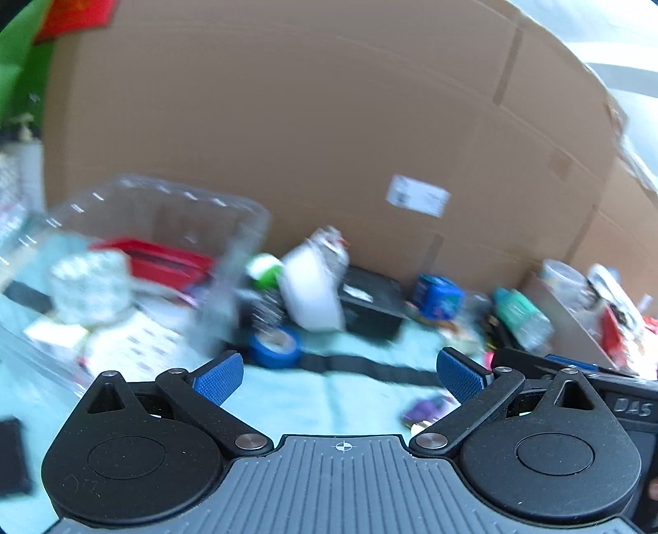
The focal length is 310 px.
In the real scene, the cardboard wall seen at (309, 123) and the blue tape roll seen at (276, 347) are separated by 26.9cm, point to point.
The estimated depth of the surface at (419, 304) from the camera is 48.0cm.
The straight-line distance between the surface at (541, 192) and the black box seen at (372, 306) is 35.7cm.
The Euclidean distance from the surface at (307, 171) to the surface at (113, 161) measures 29.1cm.
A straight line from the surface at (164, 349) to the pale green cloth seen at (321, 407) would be 16.0cm long.
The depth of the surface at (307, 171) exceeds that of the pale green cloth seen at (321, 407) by 9.3cm.
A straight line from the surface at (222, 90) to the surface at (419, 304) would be 42.4cm long.
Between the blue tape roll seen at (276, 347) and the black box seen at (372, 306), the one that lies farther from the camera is the black box.
